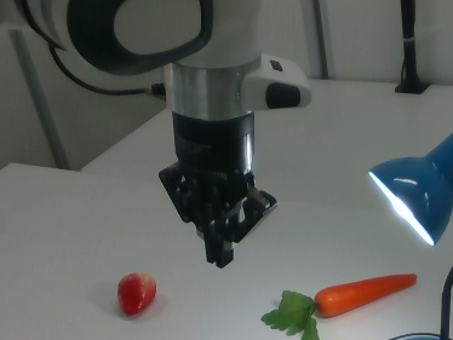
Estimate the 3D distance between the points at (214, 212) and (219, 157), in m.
0.072
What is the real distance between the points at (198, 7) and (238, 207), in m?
0.232
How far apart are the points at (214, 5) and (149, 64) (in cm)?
7.2
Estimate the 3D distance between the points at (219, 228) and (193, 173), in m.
0.060
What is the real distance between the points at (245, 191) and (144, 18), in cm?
20.8
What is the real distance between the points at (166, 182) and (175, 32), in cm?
22.1
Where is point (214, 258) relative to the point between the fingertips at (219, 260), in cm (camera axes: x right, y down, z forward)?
-0.5, -0.3, -0.2
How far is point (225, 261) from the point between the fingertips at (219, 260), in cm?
1.8
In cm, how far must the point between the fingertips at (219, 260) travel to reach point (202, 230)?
4.4
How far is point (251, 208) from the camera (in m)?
0.703
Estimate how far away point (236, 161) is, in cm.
67.4
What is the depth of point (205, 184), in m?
0.713
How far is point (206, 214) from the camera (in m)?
0.735
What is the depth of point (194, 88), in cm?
61.9
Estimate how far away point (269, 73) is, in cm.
63.8
